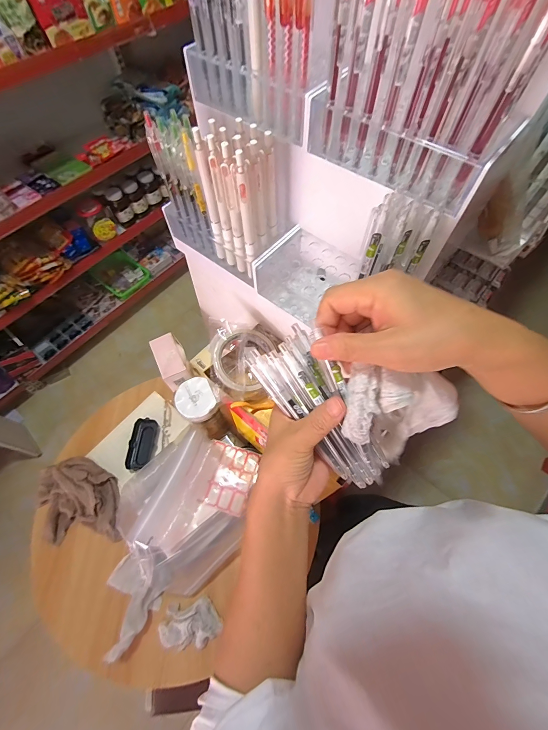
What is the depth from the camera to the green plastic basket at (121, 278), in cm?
163.0
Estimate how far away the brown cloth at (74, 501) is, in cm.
62.9
